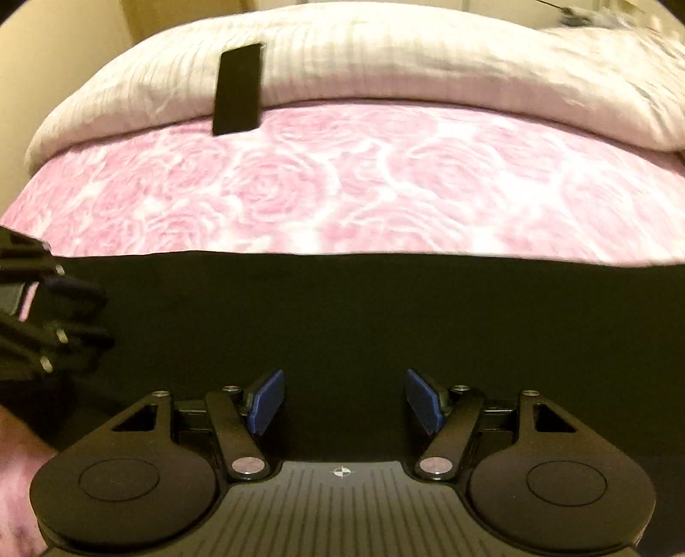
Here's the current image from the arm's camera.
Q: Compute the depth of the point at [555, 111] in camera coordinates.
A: 12.5 in.
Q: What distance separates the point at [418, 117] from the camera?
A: 12.7 in.
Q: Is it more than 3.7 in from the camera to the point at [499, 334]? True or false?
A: True.
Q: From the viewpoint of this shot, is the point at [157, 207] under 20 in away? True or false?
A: True.
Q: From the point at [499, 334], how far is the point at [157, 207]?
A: 11.8 in.
